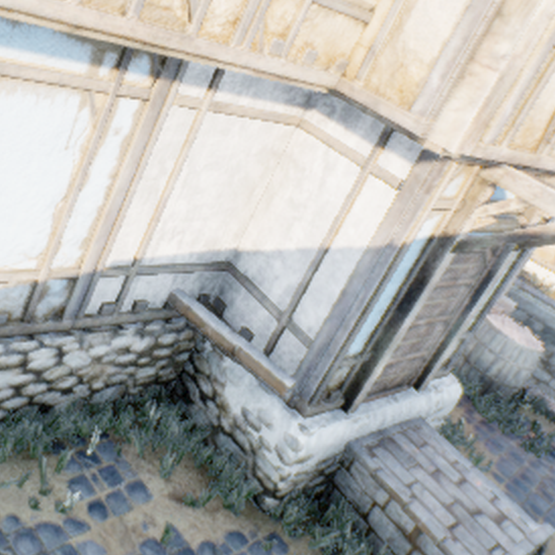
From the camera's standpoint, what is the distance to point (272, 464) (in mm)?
6889

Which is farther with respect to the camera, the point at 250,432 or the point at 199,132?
the point at 250,432

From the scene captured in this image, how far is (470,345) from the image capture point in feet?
37.7

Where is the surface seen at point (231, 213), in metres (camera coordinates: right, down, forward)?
(-0.51, -0.70, 6.82)

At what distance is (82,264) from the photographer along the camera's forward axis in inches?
225

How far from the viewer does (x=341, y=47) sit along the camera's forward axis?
5413mm

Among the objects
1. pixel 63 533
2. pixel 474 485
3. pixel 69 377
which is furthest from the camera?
pixel 474 485

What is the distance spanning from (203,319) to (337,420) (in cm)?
170

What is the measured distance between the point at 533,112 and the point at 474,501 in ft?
13.3

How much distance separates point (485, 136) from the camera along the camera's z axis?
5359 mm

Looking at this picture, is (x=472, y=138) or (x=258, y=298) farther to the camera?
(x=258, y=298)

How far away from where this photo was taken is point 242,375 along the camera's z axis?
7098 mm

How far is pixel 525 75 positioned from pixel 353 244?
2.07m

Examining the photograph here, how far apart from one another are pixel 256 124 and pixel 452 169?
5.83ft

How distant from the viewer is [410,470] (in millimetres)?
7541

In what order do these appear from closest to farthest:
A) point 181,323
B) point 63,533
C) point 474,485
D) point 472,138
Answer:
point 472,138 → point 63,533 → point 181,323 → point 474,485

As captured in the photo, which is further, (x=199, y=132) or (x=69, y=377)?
(x=69, y=377)

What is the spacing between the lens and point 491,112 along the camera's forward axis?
17.2 feet

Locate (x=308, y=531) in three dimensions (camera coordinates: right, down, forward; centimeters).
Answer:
(20, 240, 715)

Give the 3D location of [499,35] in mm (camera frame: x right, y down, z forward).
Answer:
(1577, -1801, 4909)

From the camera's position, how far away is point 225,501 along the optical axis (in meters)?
6.81

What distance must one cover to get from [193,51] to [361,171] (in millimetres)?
2412

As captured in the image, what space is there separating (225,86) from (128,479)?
150 inches
